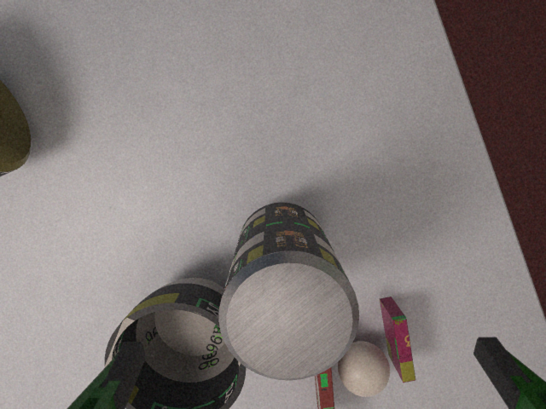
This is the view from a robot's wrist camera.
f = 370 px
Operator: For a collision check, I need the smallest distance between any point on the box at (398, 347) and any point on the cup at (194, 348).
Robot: ~10.6 cm
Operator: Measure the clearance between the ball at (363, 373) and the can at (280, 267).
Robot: ~6.3 cm
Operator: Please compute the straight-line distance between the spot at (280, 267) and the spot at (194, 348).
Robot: ~17.5 cm
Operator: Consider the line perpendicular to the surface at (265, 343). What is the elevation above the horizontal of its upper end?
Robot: ~90 degrees
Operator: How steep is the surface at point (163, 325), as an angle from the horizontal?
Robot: ~0 degrees
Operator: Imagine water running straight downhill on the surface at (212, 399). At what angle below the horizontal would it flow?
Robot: ~87 degrees
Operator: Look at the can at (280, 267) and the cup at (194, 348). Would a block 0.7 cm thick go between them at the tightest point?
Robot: Yes
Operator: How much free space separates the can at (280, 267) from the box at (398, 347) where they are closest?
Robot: ~5.9 cm
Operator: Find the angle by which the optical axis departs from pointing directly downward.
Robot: ~12 degrees
